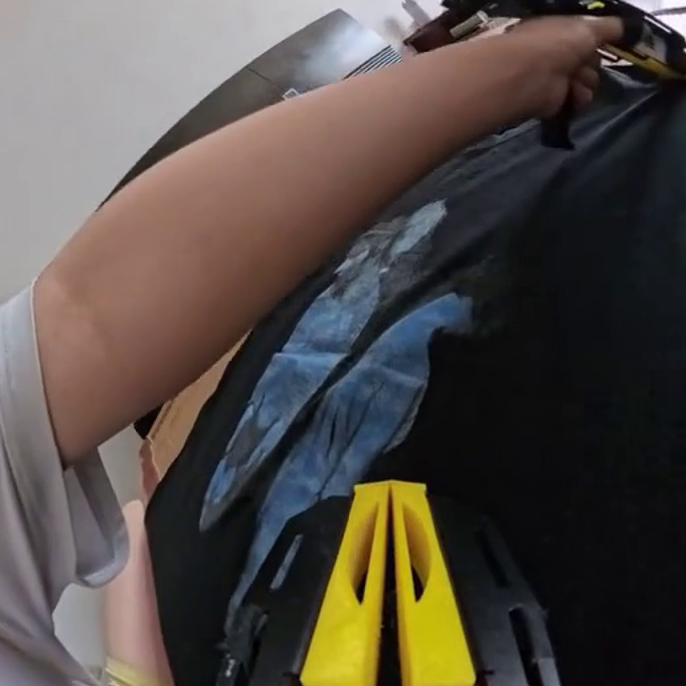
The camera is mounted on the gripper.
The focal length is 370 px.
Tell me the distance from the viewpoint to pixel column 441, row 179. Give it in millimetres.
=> ~549 millimetres
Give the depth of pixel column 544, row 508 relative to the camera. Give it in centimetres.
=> ~16.4 centimetres
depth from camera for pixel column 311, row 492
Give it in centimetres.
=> ~30.9 centimetres
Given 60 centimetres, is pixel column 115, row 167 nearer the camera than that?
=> no
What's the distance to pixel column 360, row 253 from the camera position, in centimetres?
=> ~56.1 centimetres
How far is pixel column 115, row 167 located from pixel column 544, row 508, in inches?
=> ~80.1 inches
